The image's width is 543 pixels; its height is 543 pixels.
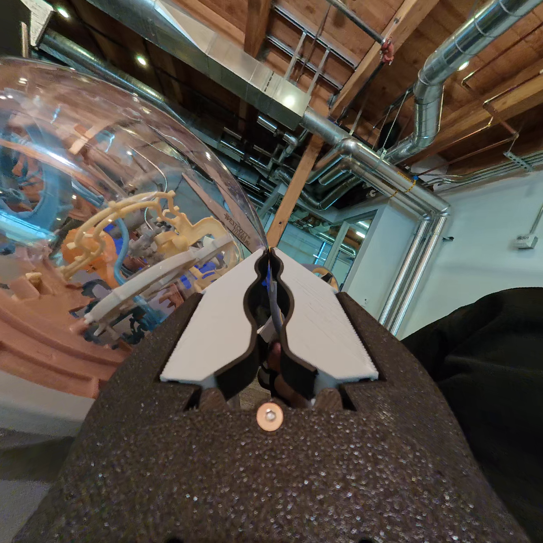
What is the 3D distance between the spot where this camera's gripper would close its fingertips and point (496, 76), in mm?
3435

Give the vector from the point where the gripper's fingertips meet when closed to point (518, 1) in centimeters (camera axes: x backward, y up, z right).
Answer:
(-101.3, 136.7, 126.3)

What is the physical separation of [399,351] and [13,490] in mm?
214

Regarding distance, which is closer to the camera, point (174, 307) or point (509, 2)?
point (174, 307)

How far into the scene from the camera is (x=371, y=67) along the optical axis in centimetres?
219.0

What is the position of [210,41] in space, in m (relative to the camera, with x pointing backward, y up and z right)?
(-2.292, 2.318, -0.616)

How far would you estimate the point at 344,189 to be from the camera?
12.117ft

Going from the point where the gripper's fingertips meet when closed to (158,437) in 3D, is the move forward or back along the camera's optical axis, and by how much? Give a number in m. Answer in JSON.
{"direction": "back", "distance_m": 0.104}

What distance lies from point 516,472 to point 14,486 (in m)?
0.392

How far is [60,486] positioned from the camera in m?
0.045

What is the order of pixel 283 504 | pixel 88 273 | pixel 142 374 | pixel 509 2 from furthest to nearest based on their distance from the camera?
1. pixel 509 2
2. pixel 88 273
3. pixel 142 374
4. pixel 283 504

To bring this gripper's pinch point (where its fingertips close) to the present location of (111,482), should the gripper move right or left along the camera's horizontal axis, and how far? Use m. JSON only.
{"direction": "left", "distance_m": 0.030}

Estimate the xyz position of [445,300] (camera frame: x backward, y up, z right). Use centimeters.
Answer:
(-248.4, -31.9, 190.1)

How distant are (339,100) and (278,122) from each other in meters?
0.783

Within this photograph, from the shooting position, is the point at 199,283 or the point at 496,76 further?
the point at 496,76

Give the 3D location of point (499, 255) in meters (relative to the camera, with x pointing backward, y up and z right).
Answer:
(-2.206, 0.152, 2.206)

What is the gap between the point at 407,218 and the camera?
3.277 m

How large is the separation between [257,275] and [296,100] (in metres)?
3.076

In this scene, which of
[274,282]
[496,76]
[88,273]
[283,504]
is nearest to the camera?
[283,504]

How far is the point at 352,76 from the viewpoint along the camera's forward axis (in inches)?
103.41

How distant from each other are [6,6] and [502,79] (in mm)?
3458

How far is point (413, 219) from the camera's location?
129.93 inches

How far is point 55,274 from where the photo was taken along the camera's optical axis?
3.99 inches

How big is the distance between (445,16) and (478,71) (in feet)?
2.017

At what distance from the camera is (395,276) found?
10.664 ft

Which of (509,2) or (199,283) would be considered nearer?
(199,283)

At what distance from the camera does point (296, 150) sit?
3.883 m
